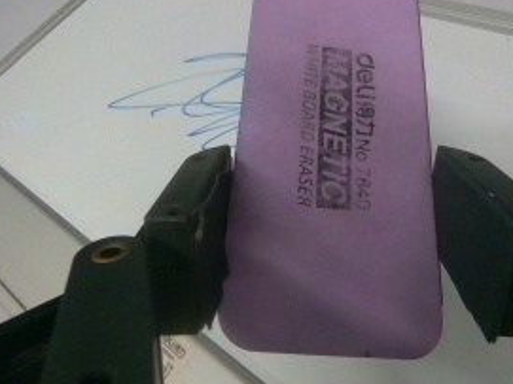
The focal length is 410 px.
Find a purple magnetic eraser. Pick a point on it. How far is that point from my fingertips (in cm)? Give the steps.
Where the fingertips would meet: at (323, 180), depth ≈ 11.2 cm
Purple magnetic eraser: at (334, 292), depth ≈ 8.5 cm
Ahead = object depth - fingertip depth = 8.5 - 11.2 = -2.7 cm
Right of the fingertips ≈ 0.0 cm
Down from the fingertips ≈ 2.2 cm
Distance = √(ahead² + right² + down²) = √((-2.7)² + 0.0² + 2.2²) = 3.5 cm
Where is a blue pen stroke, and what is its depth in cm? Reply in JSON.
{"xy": [209, 106], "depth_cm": 27.3}
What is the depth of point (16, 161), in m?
0.291
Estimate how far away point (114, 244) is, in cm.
6.8
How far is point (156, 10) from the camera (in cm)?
34.8
